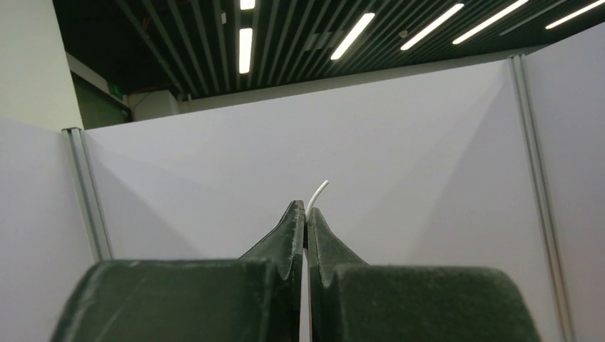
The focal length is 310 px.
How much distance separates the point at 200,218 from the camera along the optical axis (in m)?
0.74

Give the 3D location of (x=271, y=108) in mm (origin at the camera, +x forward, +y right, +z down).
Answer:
(784, -93, -167)

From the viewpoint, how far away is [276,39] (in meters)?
3.86

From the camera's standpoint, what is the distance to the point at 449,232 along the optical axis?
34.90 inches

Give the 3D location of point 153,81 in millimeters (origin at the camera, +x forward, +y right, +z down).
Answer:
(4364, -2201, -1324)

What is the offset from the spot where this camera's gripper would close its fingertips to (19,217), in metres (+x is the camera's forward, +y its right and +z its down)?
(0.378, -0.499, 0.057)

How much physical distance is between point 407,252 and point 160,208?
654 mm

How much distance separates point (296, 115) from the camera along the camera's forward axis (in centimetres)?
79.7

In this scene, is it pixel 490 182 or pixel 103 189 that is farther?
pixel 490 182

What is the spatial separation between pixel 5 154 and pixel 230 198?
0.42m

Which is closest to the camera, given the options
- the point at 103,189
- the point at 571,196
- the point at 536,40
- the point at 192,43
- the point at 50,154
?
the point at 50,154

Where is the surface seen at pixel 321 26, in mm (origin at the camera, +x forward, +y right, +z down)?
(3714, 162, -1788)

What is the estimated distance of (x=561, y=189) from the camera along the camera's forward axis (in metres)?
0.89

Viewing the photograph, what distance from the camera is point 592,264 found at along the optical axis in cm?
85.3

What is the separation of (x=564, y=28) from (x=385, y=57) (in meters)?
2.53

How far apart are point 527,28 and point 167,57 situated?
499.2 centimetres

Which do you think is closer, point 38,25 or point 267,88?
point 38,25

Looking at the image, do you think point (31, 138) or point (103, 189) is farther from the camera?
point (103, 189)

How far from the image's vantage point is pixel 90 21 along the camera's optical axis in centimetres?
313.8

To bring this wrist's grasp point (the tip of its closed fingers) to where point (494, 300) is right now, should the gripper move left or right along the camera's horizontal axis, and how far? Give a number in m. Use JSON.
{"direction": "right", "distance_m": 0.021}

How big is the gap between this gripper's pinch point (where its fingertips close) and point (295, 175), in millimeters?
646

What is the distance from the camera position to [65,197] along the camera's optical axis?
0.65 metres

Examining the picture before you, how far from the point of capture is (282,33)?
3704mm

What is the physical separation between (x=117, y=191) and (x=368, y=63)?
451.0 centimetres

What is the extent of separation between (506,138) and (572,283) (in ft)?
1.57

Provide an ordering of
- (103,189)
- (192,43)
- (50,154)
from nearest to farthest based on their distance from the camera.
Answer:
1. (50,154)
2. (103,189)
3. (192,43)

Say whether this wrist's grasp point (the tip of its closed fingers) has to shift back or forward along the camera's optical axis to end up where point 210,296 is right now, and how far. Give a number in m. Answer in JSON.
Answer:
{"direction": "back", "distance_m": 0.117}
